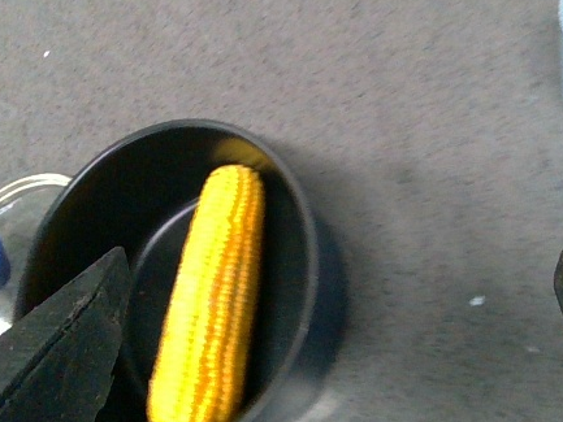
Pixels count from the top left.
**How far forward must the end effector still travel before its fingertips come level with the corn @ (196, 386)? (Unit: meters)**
0.092 meters

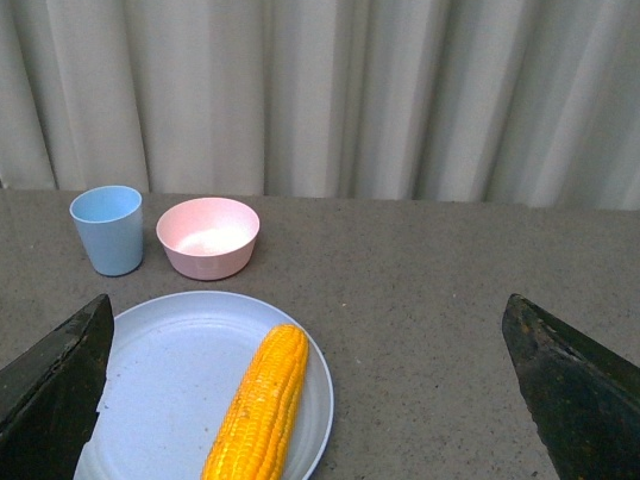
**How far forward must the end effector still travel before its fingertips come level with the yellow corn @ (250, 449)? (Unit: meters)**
0.113 meters

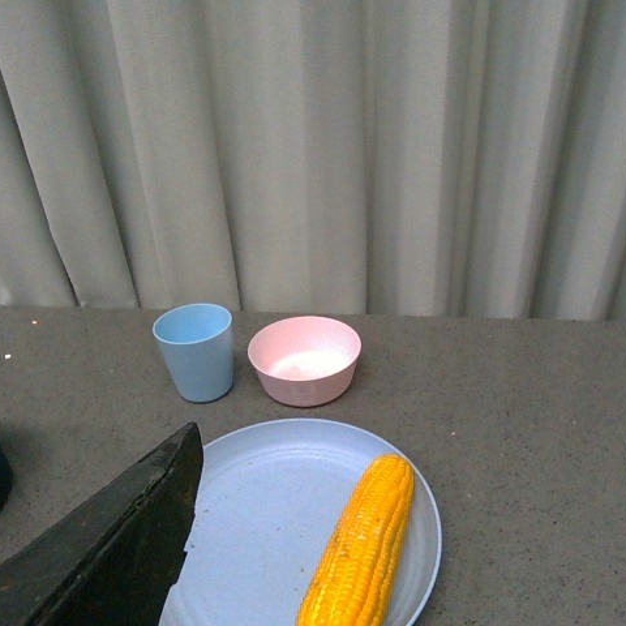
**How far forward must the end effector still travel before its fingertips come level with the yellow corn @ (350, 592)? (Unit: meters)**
0.113 meters

